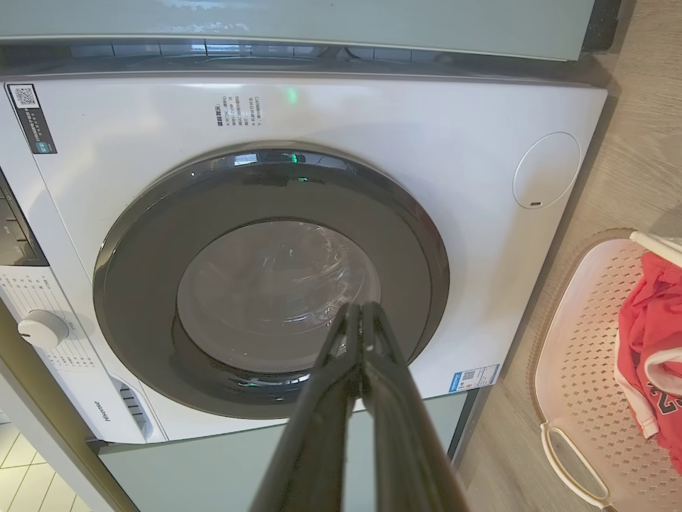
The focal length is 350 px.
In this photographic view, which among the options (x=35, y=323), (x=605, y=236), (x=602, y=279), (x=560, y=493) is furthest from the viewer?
(x=560, y=493)

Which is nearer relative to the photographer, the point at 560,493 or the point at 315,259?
the point at 315,259

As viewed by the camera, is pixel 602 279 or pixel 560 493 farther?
pixel 560 493

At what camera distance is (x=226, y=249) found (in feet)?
1.603

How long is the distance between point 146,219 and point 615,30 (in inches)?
25.88

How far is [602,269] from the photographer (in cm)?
38.9

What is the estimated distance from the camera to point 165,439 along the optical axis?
0.655 metres

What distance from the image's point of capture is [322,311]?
0.588m

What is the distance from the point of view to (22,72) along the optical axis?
1.151 ft

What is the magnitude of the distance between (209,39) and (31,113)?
0.196 metres

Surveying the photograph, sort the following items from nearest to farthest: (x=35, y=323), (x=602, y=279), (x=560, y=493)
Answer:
(x=602, y=279) → (x=35, y=323) → (x=560, y=493)

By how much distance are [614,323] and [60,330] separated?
742mm

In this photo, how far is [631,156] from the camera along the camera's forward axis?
44.8 centimetres

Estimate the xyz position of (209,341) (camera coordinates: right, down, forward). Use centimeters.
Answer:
(-20.9, 13.6, 56.6)

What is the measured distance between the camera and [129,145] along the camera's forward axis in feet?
1.268

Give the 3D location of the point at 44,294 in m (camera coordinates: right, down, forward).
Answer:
(-0.388, 0.051, 0.464)

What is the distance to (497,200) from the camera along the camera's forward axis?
498 millimetres

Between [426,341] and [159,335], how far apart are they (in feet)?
1.331

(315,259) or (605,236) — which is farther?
(315,259)

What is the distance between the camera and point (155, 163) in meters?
0.400

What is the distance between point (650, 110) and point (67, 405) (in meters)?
0.975

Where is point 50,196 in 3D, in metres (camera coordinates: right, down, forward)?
(-0.328, -0.067, 0.400)

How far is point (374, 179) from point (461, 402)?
1.992 ft
